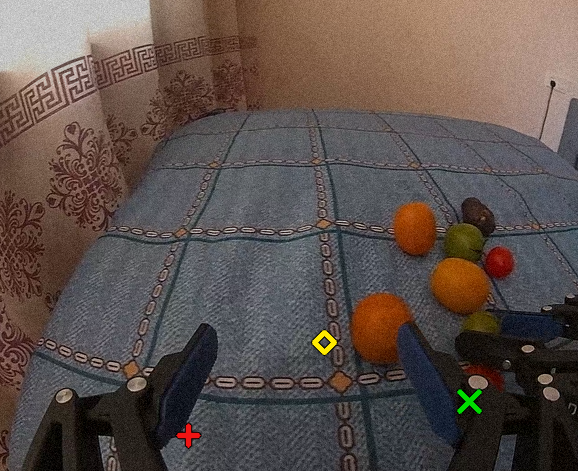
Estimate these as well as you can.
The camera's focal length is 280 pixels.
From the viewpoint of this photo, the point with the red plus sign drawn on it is 11 cm away.
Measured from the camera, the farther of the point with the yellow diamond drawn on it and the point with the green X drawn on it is the point with the yellow diamond drawn on it.
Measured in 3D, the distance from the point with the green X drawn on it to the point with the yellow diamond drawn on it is 10 cm.
